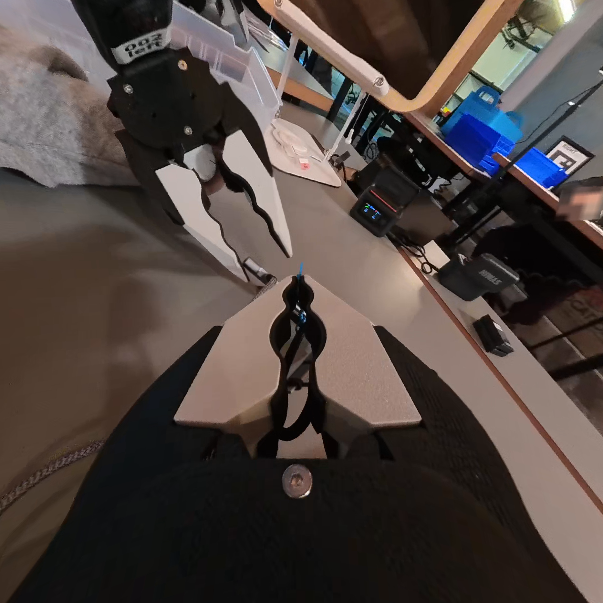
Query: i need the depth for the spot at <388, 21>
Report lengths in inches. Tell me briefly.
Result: The distance from the camera to the spot at <388, 21> is 14.8 in.
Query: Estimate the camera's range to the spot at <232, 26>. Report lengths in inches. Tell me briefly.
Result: Seen from the camera, the spot at <232, 26> lies at a depth of 26.3 in.
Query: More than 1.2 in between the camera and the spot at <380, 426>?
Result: Yes
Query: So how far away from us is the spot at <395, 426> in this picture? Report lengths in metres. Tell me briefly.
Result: From where the picture was taken, the spot at <395, 426> is about 0.064 m away.
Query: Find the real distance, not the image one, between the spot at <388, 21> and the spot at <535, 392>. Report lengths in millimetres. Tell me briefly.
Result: The spot at <388, 21> and the spot at <535, 392> sit about 596 mm from each other.
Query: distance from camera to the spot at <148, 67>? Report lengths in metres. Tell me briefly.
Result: In this image, the depth of the spot at <148, 67> is roughly 0.173 m.
